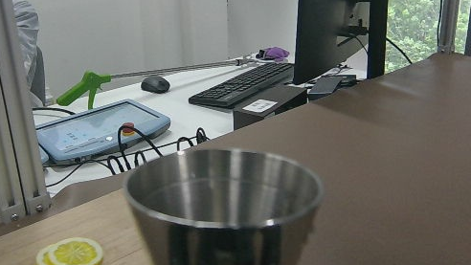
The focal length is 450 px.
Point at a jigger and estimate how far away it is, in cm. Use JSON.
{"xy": [213, 237], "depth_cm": 9.1}
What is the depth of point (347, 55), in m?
1.162
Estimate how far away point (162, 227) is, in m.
0.096
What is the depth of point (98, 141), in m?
1.008
